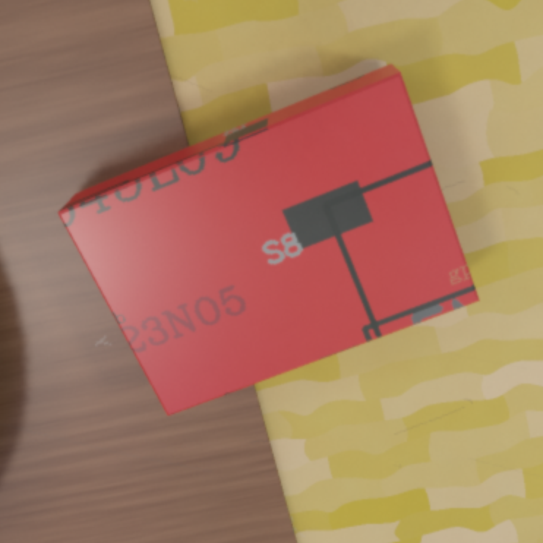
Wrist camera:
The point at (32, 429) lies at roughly 25.9 centimeters from the camera.
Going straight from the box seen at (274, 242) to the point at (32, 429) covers 10.8 centimeters.
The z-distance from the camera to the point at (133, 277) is 21.7 centimeters.
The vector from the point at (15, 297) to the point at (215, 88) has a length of 8.8 centimeters.
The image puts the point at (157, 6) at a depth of 21.5 centimeters.
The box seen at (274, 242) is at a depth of 21.3 centimeters.
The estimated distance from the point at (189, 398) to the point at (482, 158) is 11.0 centimeters.
